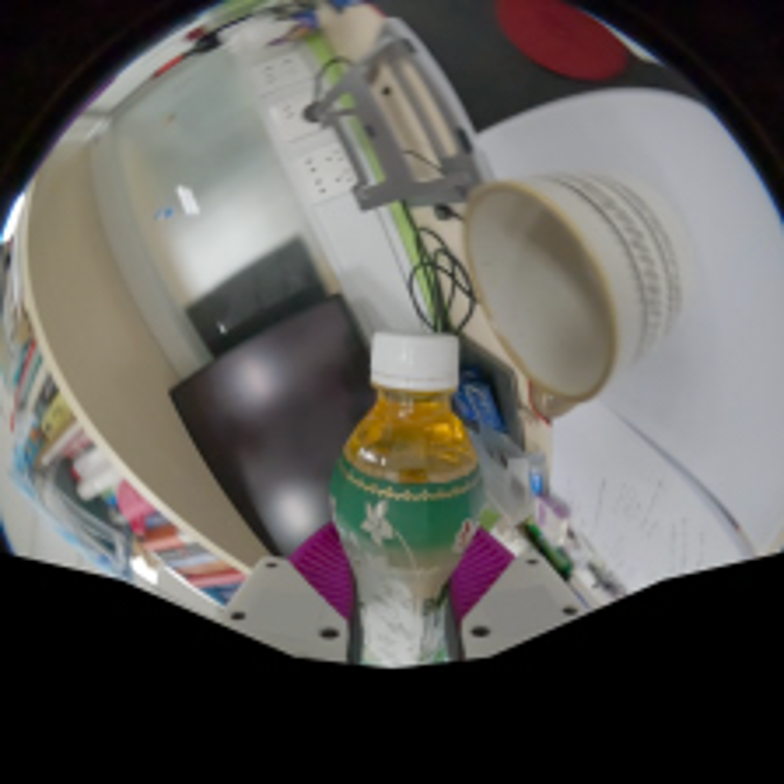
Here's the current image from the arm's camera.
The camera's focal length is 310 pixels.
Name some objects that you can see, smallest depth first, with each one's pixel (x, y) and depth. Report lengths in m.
white ceramic mug: [579, 278]; 0.140 m
book: [166, 537]; 0.392 m
black cable: [442, 260]; 0.395 m
blue package: [477, 393]; 0.418 m
book: [194, 554]; 0.423 m
black monitor: [271, 418]; 0.427 m
book: [215, 568]; 0.465 m
book: [225, 579]; 0.476 m
book: [225, 593]; 0.522 m

